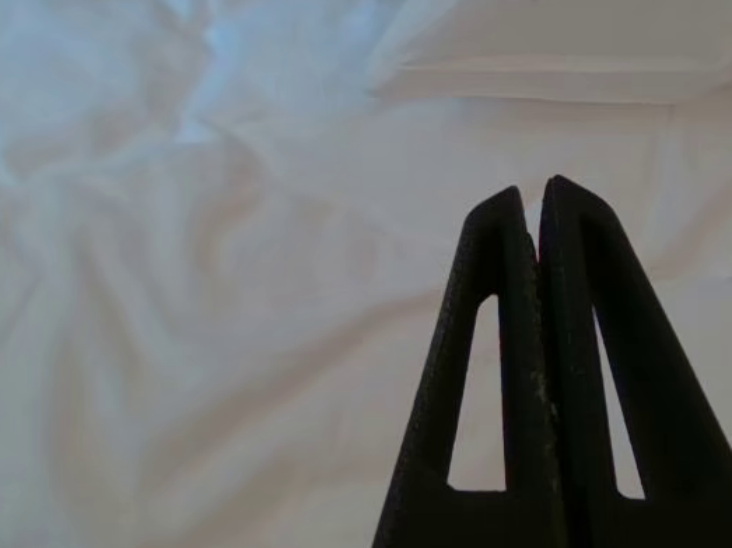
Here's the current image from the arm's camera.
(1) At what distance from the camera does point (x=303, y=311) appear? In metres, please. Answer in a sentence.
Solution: Looking through the camera, point (x=303, y=311) is about 0.336 m away.
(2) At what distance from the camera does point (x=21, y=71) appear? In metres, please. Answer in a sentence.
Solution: Looking through the camera, point (x=21, y=71) is about 0.380 m away.
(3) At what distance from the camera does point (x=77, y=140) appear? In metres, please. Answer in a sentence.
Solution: Looking through the camera, point (x=77, y=140) is about 0.365 m away.
